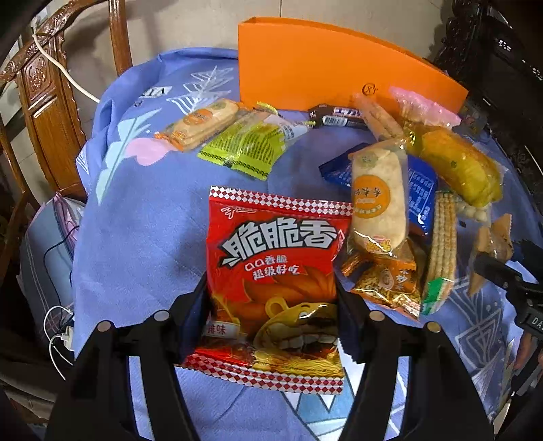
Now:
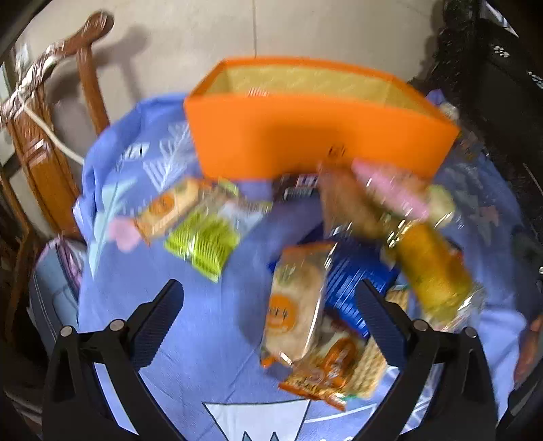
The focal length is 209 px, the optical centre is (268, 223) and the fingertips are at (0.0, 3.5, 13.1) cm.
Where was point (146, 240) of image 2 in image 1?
[175, 152]
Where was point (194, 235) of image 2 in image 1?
[238, 140]
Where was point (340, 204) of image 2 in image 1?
[383, 121]
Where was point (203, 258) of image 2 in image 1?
[249, 158]
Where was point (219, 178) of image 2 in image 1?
[257, 102]
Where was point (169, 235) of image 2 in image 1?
[203, 147]
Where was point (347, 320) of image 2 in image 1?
[414, 222]
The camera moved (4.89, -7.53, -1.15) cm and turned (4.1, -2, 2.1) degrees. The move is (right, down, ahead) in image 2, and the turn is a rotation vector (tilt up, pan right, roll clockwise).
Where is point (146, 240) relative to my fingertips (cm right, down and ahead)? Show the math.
In image 1: (175, 152)
Lens distortion: too large to triangulate
Depth by eye ~ 19.8 cm
Right of the camera ~ -13.2 cm
Down from the camera ~ 1.9 cm
From the fingertips = (right, down, depth) - fingertips = (-13.2, 1.9, 19.8) - (0.0, 3.5, 13.1) = (-13.2, -1.6, 6.7) cm
Between the fingers? no
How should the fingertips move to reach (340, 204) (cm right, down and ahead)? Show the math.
In image 1: (383, 121)
Lens distortion: too large to triangulate
Depth by eye ~ 17.3 cm
Right of the camera ~ 6.2 cm
Down from the camera ~ -1.6 cm
From the fingertips = (right, down, depth) - fingertips = (6.2, -1.6, 17.3) - (0.0, 3.5, 13.1) = (6.2, -5.1, 4.2) cm
Between the fingers? no
